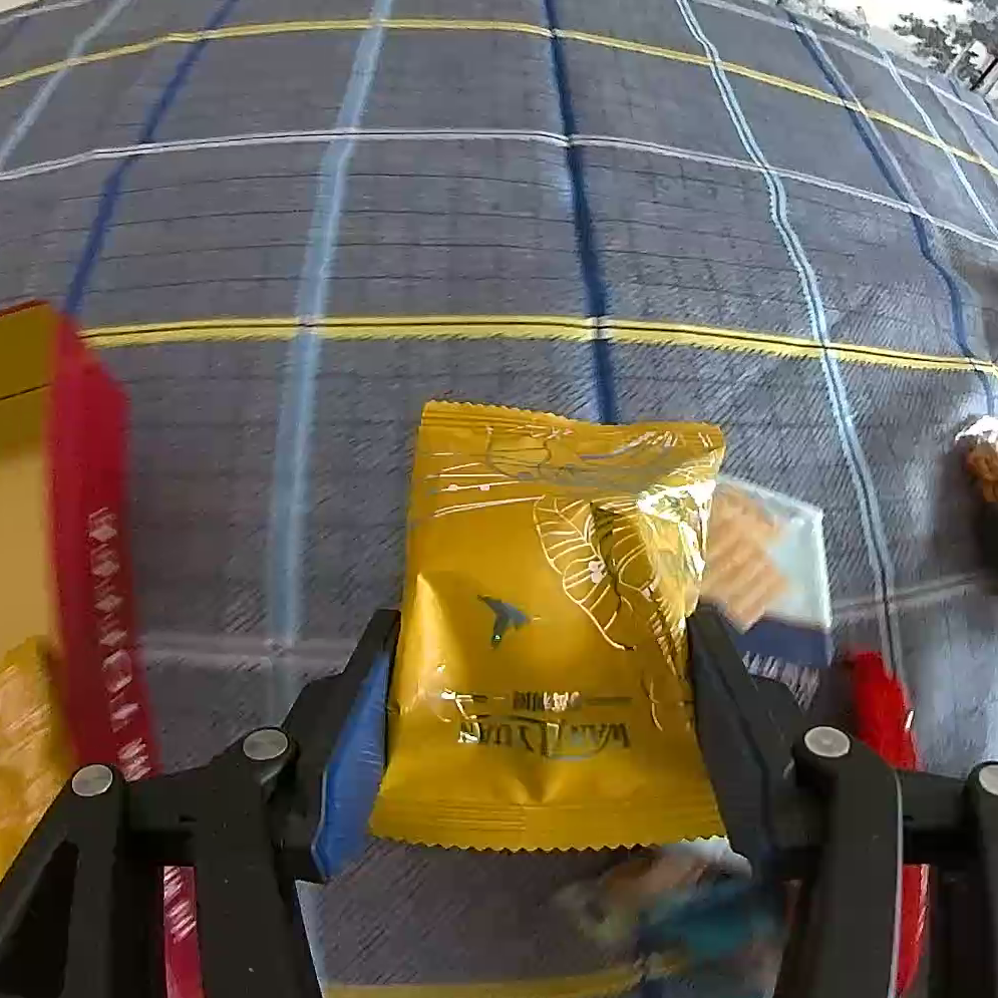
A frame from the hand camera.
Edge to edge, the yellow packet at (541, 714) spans 51 millimetres.
